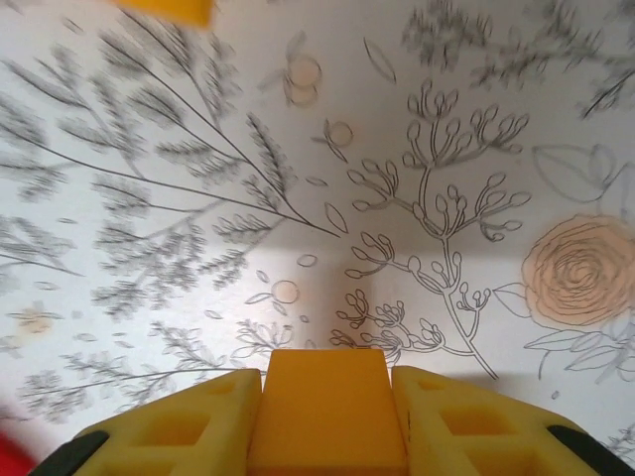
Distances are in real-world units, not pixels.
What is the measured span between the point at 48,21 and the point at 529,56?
138mm

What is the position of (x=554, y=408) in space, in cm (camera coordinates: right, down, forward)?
(8.5, 6.2, 13.9)

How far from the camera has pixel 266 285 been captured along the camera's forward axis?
0.13 m

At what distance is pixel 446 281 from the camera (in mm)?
127

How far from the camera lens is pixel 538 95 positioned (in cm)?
10.9

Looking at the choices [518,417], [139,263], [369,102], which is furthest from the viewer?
[139,263]

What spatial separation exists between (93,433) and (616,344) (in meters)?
0.15

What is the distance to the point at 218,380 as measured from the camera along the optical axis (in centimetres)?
8.3

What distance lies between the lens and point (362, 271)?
0.13 m

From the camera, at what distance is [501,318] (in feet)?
0.43

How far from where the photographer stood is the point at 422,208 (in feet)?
0.40

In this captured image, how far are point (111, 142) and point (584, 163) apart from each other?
5.69 inches

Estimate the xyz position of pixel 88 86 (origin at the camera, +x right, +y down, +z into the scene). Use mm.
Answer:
(-70, -46, 116)

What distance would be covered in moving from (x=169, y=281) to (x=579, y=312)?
0.14 metres

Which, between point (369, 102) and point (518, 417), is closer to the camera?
point (518, 417)

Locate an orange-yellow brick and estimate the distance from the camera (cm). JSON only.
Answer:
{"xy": [325, 426], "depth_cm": 7.9}

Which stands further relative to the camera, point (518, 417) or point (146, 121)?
point (146, 121)

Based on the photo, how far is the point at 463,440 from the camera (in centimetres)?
5.9
